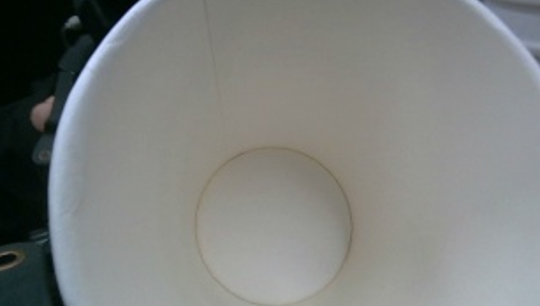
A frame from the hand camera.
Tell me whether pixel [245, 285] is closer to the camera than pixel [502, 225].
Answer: no
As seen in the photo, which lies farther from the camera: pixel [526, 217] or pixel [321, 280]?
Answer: pixel [321, 280]
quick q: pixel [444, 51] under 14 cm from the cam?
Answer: yes
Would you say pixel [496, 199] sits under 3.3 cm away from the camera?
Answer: no
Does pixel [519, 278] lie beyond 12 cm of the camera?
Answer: no
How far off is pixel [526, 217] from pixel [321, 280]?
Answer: 6.4 cm
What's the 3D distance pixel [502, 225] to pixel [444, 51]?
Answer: 3.6 cm
